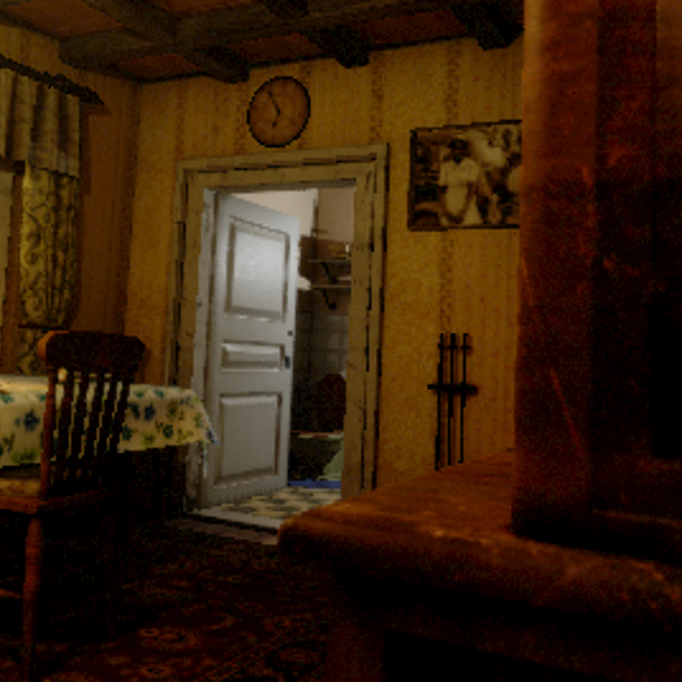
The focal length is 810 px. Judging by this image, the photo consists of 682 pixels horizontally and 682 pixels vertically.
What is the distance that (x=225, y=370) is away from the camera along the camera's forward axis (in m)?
5.56

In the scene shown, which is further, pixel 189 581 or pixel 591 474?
pixel 189 581

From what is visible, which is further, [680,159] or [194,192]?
[194,192]

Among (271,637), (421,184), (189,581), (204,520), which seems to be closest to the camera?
(271,637)

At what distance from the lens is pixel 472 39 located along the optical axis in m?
4.50

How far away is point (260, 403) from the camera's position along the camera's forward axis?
19.6 feet

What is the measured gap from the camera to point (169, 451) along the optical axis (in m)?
5.31

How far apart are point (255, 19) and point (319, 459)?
3.88 metres

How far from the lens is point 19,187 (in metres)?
4.66

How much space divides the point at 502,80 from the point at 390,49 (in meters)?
0.73

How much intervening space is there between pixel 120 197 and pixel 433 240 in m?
2.23

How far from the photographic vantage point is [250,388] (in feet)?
19.1

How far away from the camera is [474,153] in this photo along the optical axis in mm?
4467

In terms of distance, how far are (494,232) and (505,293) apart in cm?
34

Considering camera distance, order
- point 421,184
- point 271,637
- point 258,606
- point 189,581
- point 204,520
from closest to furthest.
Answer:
point 271,637
point 258,606
point 189,581
point 421,184
point 204,520

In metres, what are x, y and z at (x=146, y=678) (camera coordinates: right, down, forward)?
(-0.63, 1.08, 2.71)

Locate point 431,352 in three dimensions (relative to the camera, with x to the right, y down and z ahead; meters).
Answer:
(0.50, 0.05, 4.55)

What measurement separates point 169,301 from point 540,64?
487cm

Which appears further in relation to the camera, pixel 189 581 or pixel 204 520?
pixel 204 520

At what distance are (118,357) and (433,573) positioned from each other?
2.48 metres

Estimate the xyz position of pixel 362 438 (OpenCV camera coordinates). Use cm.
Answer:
(12, 54, 472)

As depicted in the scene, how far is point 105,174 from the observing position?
5290mm

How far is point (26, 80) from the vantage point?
4401 mm
